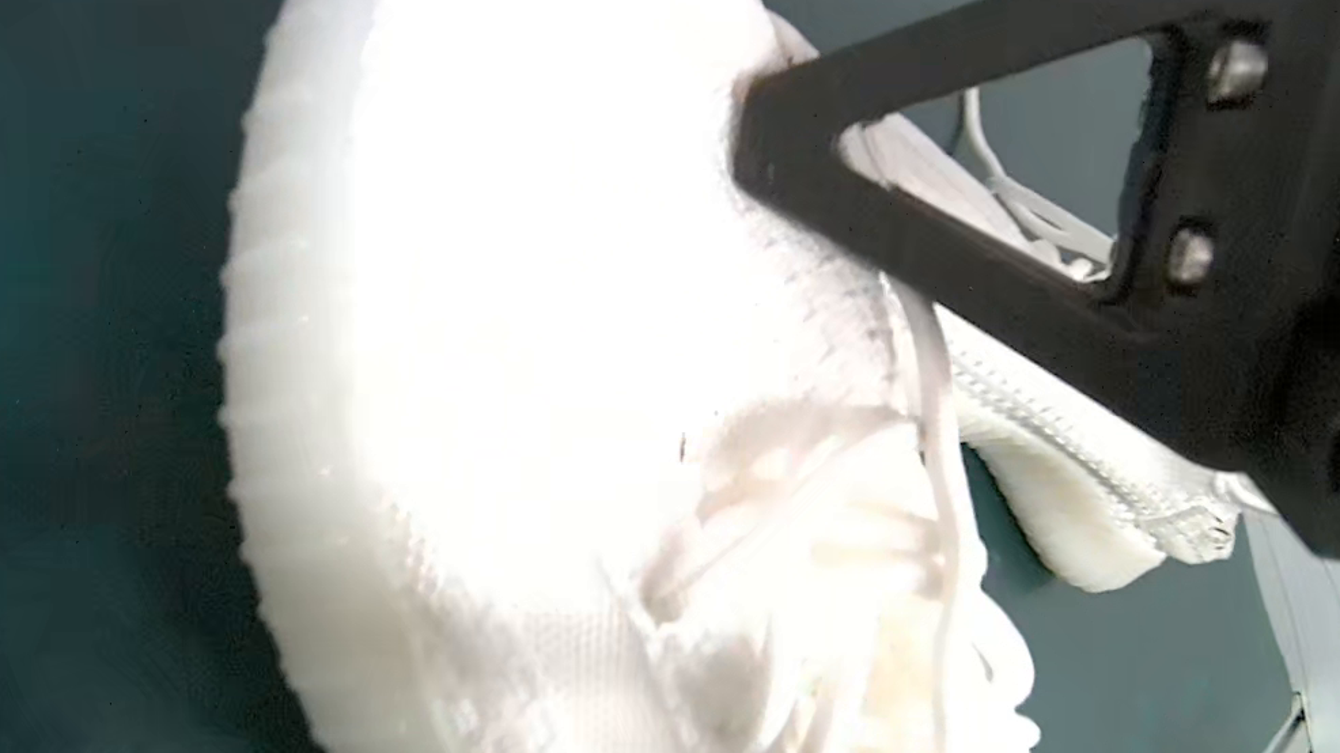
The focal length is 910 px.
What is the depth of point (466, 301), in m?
0.113
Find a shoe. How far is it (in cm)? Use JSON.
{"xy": [653, 654], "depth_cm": 12.5}
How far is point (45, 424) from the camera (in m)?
0.124
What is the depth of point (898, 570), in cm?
15.3
